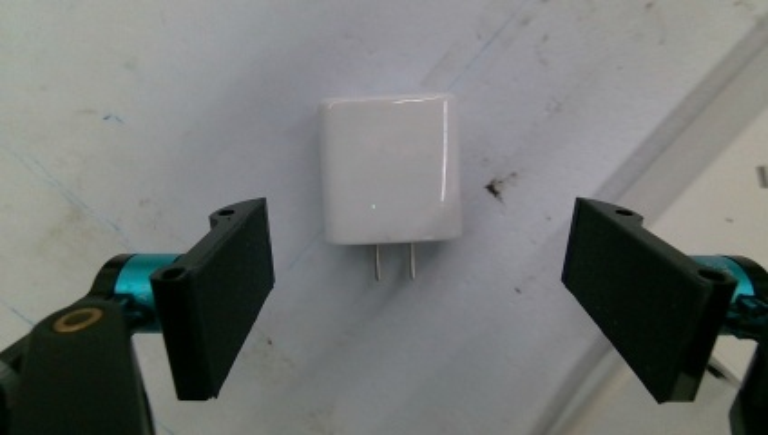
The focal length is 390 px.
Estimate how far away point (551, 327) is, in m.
0.161
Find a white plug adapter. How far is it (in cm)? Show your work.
Pixel: (390, 140)
Endpoints: (386, 96), (394, 242)
Apparent size = √((394 − 386)² + (242 − 96)²) = 146 px
Real size ≈ 4.7 cm
Distance from the camera = focal length × real size / apparent size = 390 × 4.7 / 146 = 12.6 cm
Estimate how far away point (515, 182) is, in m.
0.156
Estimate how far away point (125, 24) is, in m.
0.150
